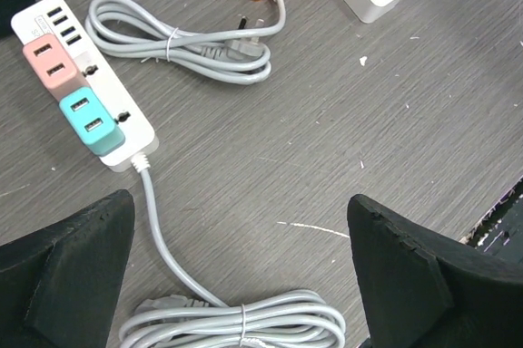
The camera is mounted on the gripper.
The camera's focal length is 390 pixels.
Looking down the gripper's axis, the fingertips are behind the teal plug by 113mm.
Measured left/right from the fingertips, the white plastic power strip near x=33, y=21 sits 177mm left.
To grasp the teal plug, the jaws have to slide left.
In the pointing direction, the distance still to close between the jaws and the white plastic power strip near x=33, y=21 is 213mm.
